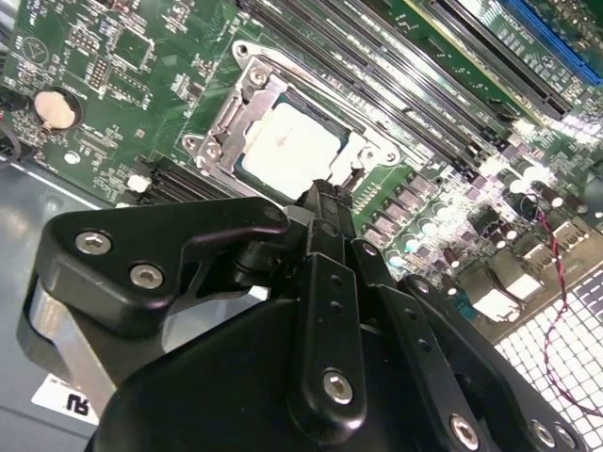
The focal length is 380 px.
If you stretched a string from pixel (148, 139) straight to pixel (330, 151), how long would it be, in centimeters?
9.9 centimeters
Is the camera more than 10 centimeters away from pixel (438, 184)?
yes
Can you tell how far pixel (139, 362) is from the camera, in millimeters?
66 millimeters
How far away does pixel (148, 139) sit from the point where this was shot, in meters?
0.203 meters
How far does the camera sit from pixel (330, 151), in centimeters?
19.6 centimeters
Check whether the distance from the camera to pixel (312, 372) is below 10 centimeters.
yes
